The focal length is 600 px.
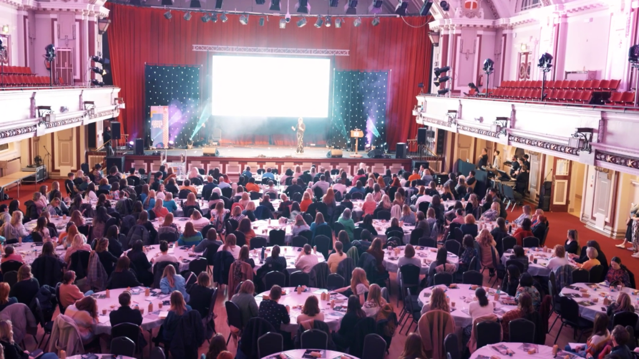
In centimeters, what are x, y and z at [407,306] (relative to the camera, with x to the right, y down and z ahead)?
(135, 196, 918)

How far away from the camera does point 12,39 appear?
21078mm

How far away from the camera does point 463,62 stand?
956 inches

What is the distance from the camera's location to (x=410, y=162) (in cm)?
2362

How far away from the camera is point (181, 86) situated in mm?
26594

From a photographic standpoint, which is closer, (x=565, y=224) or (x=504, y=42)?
(x=565, y=224)

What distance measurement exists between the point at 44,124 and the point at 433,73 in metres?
17.3

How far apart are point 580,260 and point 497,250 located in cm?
153

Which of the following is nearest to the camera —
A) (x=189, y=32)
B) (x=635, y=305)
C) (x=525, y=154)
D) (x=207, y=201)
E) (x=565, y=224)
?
(x=635, y=305)

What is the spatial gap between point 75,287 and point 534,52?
18.4m

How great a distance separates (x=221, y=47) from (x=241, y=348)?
21.3 metres

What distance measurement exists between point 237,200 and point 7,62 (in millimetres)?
11898

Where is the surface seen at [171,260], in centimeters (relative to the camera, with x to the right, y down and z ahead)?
(-230, 126, 928)

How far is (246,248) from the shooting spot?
914cm

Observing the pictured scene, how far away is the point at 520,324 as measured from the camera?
7.41 metres

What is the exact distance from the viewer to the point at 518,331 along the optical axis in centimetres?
743

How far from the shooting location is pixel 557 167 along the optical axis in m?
19.2

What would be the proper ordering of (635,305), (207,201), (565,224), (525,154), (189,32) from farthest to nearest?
1. (189,32)
2. (525,154)
3. (565,224)
4. (207,201)
5. (635,305)

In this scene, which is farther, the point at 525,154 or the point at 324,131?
the point at 324,131

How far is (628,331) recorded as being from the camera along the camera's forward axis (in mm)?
6867

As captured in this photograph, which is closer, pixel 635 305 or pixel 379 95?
pixel 635 305

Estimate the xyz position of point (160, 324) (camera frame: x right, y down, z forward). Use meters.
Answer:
(-2.02, 1.84, 7.58)

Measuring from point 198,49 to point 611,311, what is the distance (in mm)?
22150
